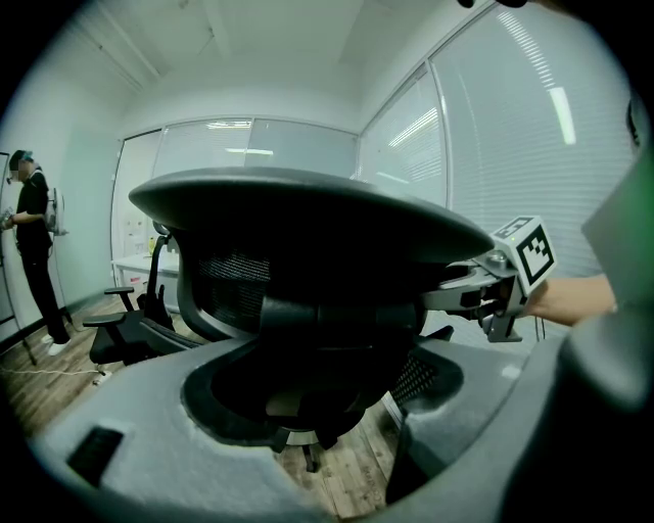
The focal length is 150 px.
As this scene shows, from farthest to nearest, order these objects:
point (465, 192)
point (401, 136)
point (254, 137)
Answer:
point (254, 137) > point (401, 136) > point (465, 192)

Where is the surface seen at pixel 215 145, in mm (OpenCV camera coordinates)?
(-1257, -1280, 1263)

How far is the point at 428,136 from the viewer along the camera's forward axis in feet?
2.184

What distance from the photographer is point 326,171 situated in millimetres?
1609

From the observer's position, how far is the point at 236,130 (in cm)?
128.3

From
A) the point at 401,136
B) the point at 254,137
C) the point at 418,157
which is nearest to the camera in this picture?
the point at 418,157

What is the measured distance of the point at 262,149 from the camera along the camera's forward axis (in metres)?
1.406

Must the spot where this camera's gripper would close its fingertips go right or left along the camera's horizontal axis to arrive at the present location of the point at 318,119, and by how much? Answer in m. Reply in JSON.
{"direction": "left", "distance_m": 0.114}

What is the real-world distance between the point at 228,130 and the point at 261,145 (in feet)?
1.528

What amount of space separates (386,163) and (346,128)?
939 mm

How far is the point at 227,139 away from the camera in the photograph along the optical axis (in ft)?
4.209

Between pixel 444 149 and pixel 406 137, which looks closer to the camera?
pixel 444 149

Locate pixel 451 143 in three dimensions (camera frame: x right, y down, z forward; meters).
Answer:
(0.621, -0.583, 0.538)

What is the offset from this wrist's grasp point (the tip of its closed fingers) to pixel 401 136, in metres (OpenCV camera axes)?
(0.540, -0.971, 0.792)

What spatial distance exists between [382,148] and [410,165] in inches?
18.82

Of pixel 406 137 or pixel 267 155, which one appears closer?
pixel 406 137

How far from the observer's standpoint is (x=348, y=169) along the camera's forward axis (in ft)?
5.444

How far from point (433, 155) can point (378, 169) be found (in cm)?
62.0

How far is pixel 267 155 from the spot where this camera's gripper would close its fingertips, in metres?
1.896

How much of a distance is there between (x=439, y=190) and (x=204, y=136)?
231.6cm

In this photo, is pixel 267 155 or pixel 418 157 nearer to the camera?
pixel 418 157

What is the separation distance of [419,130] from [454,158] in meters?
0.385

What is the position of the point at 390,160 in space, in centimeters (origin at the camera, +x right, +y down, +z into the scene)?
(49.9, -77.7, 104.2)

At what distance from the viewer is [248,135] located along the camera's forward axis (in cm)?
133.2

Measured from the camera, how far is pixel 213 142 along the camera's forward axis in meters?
1.247

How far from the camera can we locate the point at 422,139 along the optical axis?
713mm
